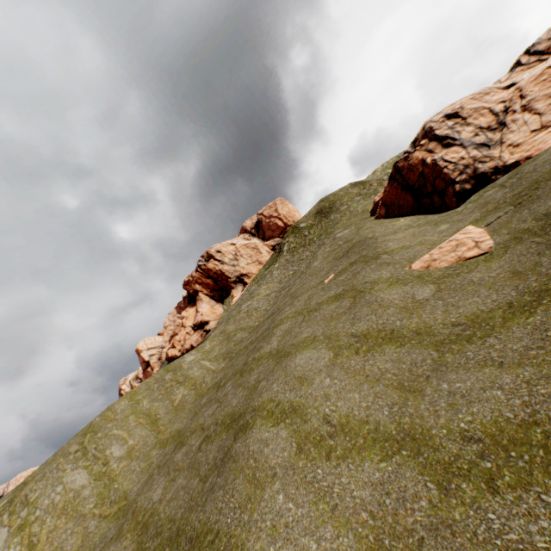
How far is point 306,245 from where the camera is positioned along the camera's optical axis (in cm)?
3694

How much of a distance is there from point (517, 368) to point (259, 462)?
6034mm

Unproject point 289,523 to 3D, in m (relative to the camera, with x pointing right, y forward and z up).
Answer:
(0.27, 5.28, -4.74)

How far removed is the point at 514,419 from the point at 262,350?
35.8 ft

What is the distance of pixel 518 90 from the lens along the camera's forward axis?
51.5ft

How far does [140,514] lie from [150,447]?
18.0 feet

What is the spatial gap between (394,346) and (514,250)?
178 inches

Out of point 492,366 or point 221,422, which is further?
point 221,422

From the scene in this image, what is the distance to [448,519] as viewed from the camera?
4.05 m

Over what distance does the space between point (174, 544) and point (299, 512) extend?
4.16 m

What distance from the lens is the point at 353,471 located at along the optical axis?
5605 mm

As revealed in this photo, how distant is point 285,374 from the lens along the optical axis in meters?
9.84

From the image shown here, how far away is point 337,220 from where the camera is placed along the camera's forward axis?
33.9m

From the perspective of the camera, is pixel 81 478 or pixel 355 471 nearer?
pixel 355 471

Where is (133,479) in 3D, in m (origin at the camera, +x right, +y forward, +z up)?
(-6.86, 13.34, -9.86)

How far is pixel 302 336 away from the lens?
12.0m

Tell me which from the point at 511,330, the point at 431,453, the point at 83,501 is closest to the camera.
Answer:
the point at 431,453

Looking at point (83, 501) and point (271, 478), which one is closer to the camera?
point (271, 478)

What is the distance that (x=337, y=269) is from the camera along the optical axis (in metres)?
17.6

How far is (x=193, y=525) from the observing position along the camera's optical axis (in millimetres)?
7004

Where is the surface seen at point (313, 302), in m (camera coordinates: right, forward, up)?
(2.10, 15.13, -1.49)

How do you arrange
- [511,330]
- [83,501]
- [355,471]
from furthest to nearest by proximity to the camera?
[83,501], [511,330], [355,471]

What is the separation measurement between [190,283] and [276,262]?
19930 mm
